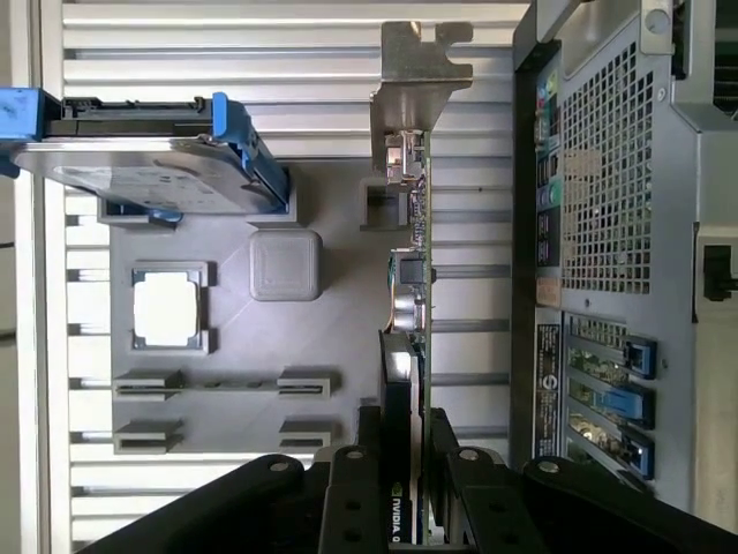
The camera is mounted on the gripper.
Operator: The gpu at (412, 270) or the point at (136, 444): which one is nearer the camera? Answer in JSON.
Robot: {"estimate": "gpu at (412, 270)"}
Operator: Find out if the point at (155, 481) is farther than 0.2 m from the camera
Answer in JSON.
Robot: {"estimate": true}
Operator: Quick one: depth of the point at (38, 85) (meters)? Answer in JSON.
Robot: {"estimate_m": 0.329}
Operator: I want to know how far the point at (343, 251) is from the camera. (Unit: meters) Answer in JSON.
Robot: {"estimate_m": 0.322}
Operator: If I'm looking through this camera, how far away is the point at (45, 97) (meters)? Answer in JSON.
Robot: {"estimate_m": 0.169}
Operator: which one is more distant the point at (14, 91) or the point at (361, 489)
Answer in JSON.
Robot: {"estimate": "point at (14, 91)"}
Operator: Using depth, how far is the point at (343, 251) from the gpu at (412, 270) (meters)? Answer in JSON.
Robot: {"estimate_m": 0.166}
